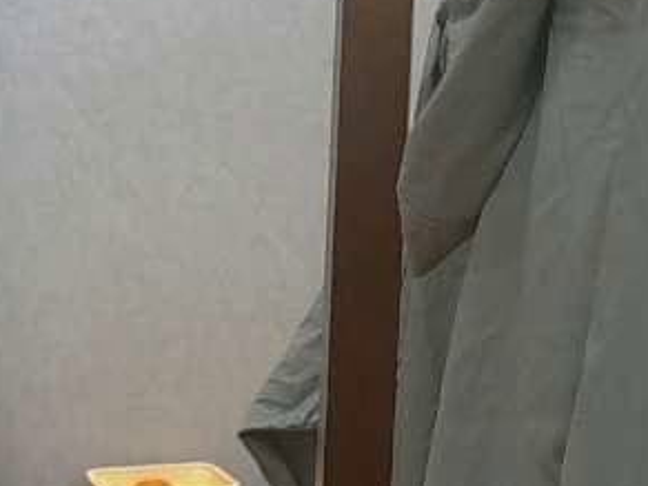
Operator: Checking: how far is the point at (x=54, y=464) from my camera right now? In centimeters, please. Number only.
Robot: 182.9
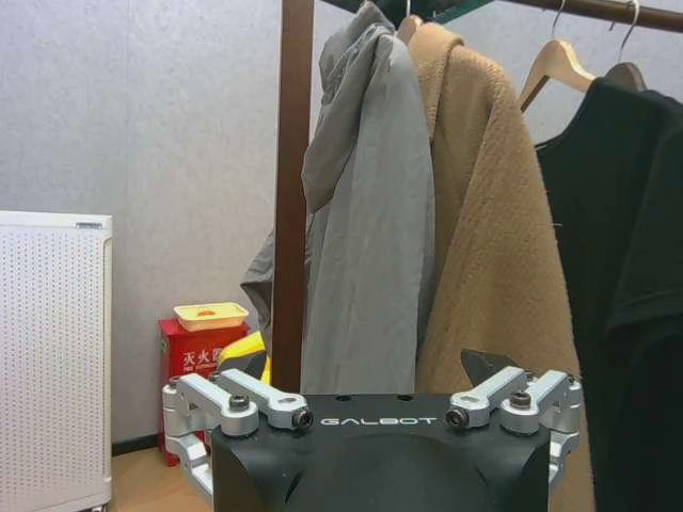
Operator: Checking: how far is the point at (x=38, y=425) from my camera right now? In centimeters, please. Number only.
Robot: 128.0
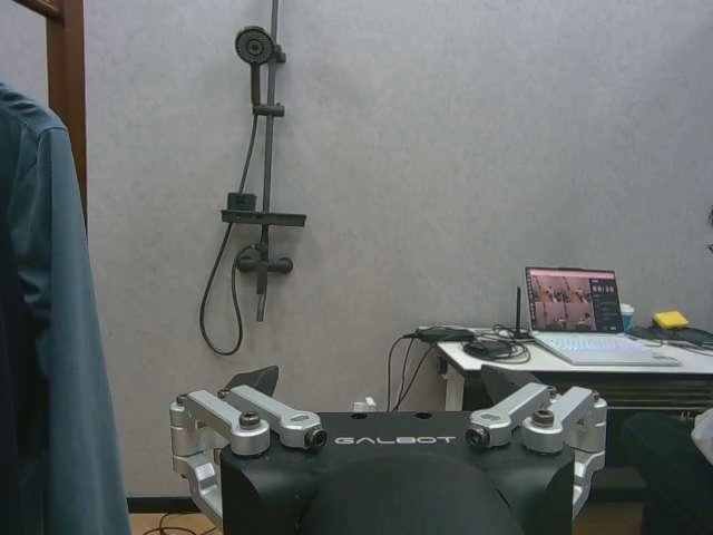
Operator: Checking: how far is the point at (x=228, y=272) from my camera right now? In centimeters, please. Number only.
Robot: 156.4
